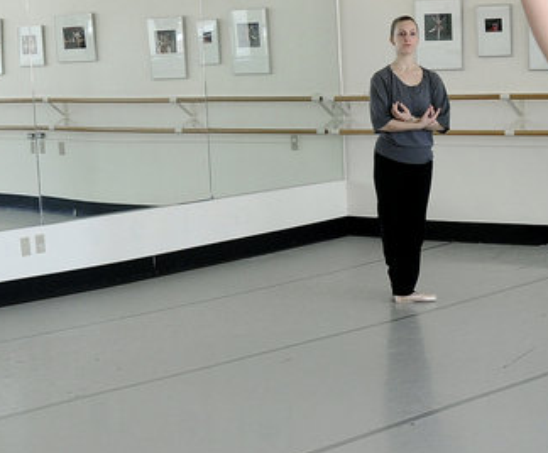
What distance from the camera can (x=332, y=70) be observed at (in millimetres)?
11283

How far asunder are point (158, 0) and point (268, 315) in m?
2.73

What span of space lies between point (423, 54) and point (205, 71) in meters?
1.78

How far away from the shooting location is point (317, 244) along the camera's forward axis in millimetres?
11010

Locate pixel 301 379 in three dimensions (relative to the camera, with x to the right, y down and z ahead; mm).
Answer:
(128, 699, 6451)

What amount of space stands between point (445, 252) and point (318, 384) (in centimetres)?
404

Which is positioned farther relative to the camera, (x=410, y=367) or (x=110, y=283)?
(x=110, y=283)

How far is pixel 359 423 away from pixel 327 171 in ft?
18.8

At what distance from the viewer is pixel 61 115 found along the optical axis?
9.13 m

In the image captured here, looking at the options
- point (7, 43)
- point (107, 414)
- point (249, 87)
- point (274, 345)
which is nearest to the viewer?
point (107, 414)

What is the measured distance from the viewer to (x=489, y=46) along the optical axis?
10401 millimetres

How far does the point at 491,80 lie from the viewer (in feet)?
34.3

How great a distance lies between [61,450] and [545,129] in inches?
222

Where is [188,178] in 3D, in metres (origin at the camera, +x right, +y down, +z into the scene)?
(-0.59, -0.34, 10.05)

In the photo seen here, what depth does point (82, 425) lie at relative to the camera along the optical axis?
5.85 meters

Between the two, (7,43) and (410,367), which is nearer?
(410,367)

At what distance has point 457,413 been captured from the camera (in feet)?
18.6

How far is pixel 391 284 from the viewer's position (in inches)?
334

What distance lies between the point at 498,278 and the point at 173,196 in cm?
242

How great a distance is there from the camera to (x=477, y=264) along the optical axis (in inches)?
376

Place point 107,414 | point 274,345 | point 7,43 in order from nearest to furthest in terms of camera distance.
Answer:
point 107,414 → point 274,345 → point 7,43

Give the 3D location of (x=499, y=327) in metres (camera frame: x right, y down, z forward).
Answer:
(1.19, 0.53, 7.36)

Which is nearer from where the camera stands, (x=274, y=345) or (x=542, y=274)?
(x=274, y=345)
